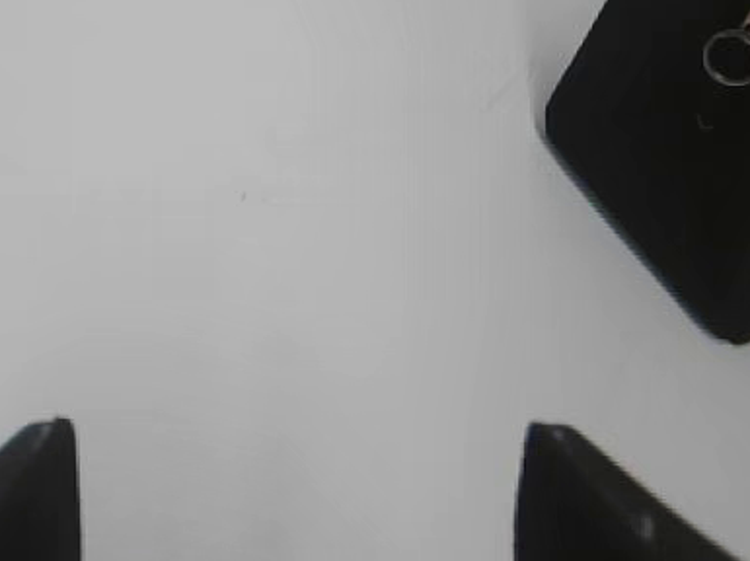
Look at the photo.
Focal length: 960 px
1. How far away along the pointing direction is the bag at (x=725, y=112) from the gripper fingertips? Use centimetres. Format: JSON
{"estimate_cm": 30}
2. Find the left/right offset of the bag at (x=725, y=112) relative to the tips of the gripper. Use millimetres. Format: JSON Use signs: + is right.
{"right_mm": 184}
